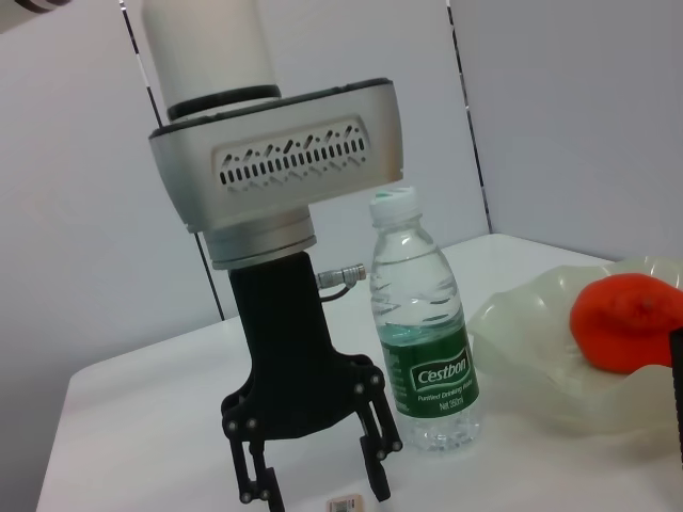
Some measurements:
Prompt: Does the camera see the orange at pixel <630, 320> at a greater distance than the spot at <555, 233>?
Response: Nope

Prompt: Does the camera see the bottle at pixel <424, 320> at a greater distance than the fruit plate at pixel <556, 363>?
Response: Nope

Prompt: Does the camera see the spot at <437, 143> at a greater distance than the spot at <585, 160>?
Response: Yep

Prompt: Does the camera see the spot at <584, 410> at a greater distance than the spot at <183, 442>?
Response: Nope

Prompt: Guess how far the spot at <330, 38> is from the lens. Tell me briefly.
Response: About 0.835 meters from the camera.

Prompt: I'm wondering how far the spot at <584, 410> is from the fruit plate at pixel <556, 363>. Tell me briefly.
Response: Around 0.116 meters.

